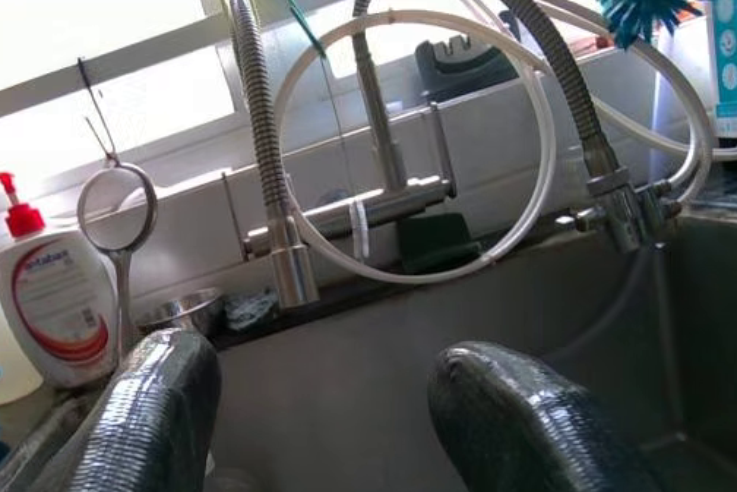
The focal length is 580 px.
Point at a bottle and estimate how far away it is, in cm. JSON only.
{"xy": [54, 281], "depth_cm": 49.2}
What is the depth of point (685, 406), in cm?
52.1
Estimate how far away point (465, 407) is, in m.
0.091
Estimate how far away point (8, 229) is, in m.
0.507
